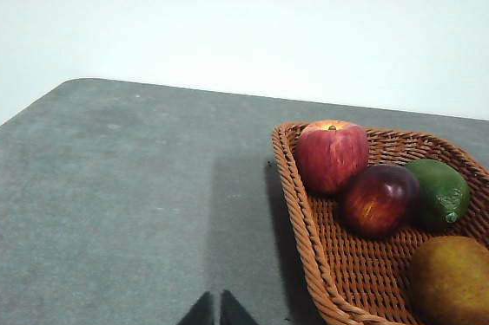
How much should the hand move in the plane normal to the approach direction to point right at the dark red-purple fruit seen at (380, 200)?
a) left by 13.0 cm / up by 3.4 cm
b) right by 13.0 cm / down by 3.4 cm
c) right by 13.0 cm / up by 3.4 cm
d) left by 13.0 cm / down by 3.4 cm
b

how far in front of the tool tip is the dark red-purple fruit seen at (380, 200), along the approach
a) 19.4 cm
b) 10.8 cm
a

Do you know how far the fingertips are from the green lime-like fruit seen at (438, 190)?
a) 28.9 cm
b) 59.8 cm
a

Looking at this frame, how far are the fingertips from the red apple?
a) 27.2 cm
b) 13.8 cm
a

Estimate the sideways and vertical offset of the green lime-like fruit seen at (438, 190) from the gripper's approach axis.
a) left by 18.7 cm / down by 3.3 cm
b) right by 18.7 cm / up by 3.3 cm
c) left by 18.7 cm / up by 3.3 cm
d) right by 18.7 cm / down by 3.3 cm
d

